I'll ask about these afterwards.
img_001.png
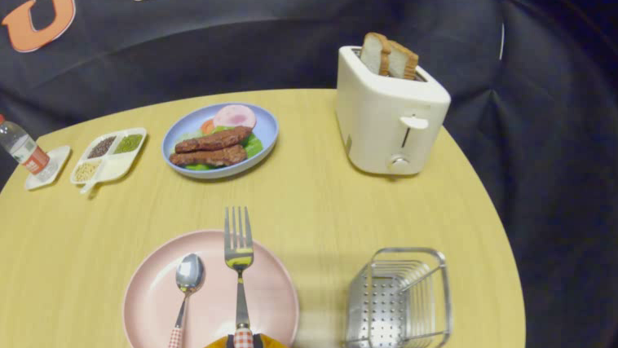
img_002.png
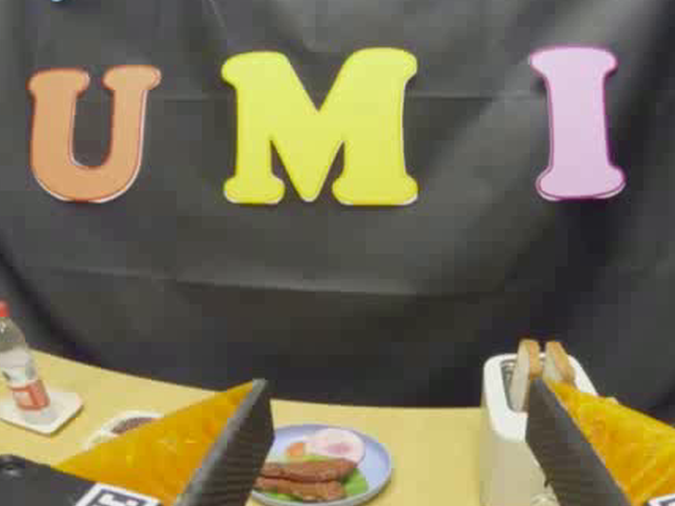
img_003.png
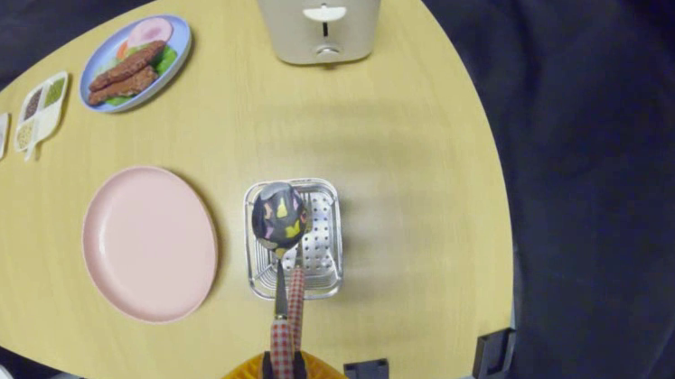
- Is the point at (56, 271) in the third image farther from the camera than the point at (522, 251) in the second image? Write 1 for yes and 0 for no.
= 0
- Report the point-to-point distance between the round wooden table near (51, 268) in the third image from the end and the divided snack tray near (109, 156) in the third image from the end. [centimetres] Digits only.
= 27.0
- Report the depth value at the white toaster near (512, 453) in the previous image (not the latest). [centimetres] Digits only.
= 45.7
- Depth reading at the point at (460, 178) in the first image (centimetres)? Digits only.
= 44.1
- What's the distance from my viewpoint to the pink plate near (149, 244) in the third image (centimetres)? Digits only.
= 29.8
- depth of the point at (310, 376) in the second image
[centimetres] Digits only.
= 92.2
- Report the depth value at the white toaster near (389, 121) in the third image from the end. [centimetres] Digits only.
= 32.6
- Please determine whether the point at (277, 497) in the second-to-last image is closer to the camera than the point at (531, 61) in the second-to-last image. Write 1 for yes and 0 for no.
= 1
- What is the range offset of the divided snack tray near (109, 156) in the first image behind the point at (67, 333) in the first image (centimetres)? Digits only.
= 23.9
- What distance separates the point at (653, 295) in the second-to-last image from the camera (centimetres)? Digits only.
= 80.1
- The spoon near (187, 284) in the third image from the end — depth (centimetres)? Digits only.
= 24.4
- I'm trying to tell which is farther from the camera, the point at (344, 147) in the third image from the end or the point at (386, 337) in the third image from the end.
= point at (344, 147) in the third image from the end
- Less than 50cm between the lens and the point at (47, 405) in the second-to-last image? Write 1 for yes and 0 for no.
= 0
